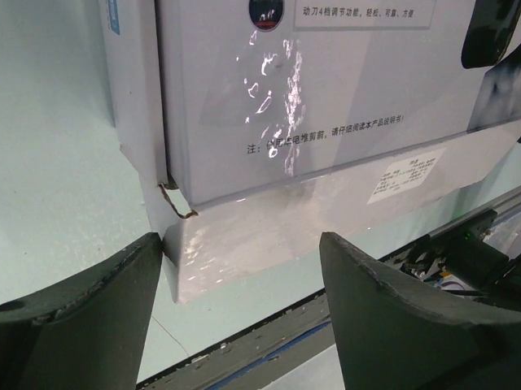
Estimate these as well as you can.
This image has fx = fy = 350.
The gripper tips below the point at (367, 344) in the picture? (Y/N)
N.
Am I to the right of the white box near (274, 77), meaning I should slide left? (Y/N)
N
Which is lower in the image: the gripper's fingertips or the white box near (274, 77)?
The gripper's fingertips are lower in the image.
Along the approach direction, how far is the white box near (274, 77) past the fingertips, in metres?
Projected onto the approach axis, the distance from the fingertips to the white box near (274, 77) comes to 0.018 m.
